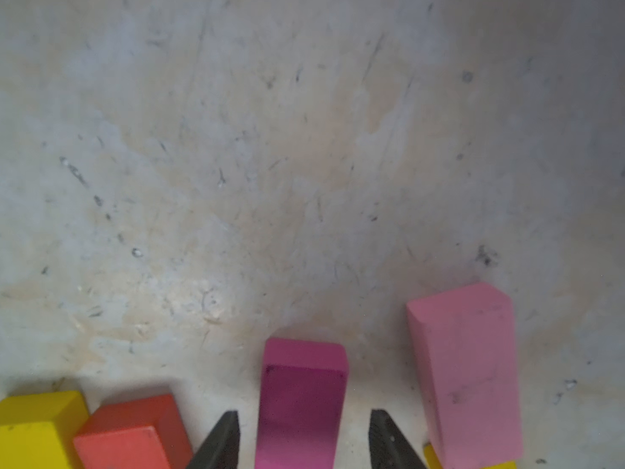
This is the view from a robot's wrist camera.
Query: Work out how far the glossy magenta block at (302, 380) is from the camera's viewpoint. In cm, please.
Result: About 8.9 cm.
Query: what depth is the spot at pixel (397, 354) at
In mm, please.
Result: 104 mm, roughly.
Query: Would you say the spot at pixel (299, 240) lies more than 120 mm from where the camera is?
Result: No.
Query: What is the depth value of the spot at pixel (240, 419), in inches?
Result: The camera is 4.3 in from the spot at pixel (240, 419).
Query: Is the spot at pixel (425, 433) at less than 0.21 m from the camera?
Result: Yes.
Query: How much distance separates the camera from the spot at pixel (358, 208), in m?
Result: About 0.091 m.
